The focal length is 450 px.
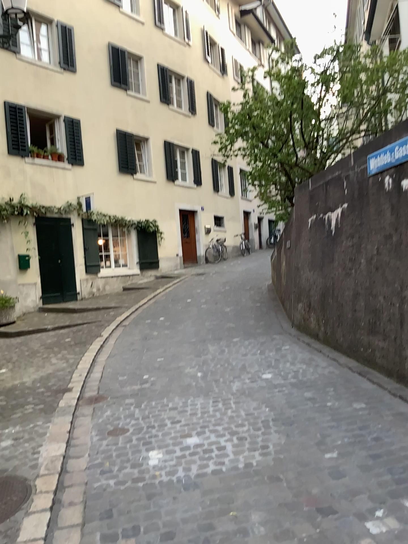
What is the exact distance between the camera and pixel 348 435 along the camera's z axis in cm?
315

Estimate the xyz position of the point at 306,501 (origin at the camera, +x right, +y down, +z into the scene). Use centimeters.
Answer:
(54, 123, 242)

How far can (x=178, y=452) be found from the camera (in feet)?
10.3

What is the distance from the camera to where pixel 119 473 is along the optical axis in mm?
2922

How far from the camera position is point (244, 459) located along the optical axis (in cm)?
295

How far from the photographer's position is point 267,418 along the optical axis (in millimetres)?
3561

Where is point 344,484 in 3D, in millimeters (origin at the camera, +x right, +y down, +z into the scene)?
(782, 1201, 2543)

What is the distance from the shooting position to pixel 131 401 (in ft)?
13.9

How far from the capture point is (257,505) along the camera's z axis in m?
2.42

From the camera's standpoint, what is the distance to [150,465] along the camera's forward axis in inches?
118

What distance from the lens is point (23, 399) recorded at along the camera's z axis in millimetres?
4453

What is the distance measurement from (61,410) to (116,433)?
0.85 m

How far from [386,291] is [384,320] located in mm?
285

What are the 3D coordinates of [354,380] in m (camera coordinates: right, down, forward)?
(1.41, 1.03, 4.25)
